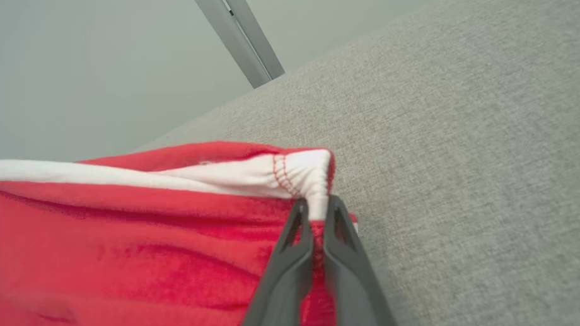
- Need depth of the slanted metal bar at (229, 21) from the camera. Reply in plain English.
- Depth: 55 cm.
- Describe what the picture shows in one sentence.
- A gripper's dark jaws are at the edge of a red and white cloth lying on a grey fabric-like surface, with a pale panel behind.
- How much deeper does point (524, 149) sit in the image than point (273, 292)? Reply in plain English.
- 4 cm.
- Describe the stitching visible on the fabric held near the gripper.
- Curved lines of red stitching run across the white part near its end.
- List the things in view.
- Cloth, gripper jaws, grey textured surface, pale panel, slanted strip
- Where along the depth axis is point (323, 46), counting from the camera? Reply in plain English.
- It's 58 cm away.
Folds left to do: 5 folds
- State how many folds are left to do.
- 5 folds
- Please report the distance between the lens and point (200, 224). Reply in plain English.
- Somewhere near 13 cm.
